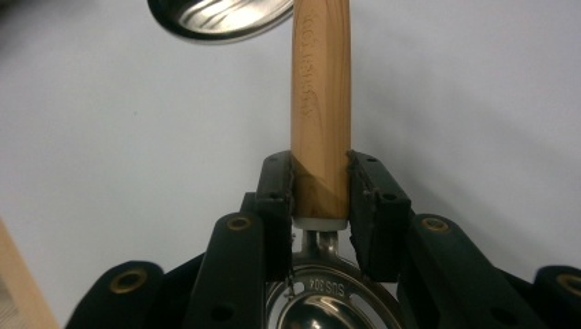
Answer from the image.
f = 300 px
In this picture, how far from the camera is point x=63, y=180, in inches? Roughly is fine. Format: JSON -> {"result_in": 8}
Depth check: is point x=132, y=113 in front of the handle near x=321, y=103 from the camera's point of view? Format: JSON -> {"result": false}
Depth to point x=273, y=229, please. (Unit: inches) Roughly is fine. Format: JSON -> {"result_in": 3}
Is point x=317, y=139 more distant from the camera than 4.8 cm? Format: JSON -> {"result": true}
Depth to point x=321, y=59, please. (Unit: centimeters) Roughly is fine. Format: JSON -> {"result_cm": 11}
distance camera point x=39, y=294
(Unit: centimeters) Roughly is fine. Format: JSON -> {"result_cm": 18}
